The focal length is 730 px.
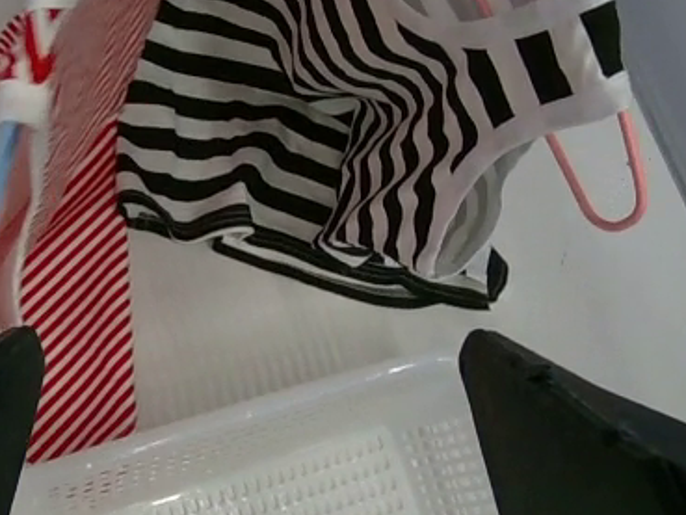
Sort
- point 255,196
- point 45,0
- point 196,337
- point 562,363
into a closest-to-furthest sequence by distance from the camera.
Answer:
point 45,0 < point 196,337 < point 255,196 < point 562,363

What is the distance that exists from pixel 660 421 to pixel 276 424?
395mm

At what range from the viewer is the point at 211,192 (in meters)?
0.588

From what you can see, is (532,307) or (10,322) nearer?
(10,322)

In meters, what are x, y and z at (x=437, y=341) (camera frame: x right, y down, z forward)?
(0.079, 0.071, 0.628)

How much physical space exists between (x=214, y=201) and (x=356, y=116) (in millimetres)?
142

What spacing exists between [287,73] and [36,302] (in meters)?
0.274

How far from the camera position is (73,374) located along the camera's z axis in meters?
0.501

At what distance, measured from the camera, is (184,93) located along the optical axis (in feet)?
2.014

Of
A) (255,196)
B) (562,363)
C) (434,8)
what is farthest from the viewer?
(562,363)

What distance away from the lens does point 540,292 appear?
26.84 inches

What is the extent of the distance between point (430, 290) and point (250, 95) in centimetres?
23.1

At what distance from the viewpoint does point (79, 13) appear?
0.225 meters

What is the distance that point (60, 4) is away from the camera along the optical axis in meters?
0.203

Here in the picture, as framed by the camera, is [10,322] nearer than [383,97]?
Yes

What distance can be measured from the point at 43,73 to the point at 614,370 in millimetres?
602

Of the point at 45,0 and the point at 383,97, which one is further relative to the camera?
the point at 383,97

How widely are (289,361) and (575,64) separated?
0.348 m

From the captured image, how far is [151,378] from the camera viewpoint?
530 millimetres

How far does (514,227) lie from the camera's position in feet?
2.281

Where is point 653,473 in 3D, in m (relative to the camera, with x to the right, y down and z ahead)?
(0.034, 0.024, 0.083)

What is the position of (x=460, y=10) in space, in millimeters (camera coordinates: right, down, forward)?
(55, -117, 349)

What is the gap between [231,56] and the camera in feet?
2.042
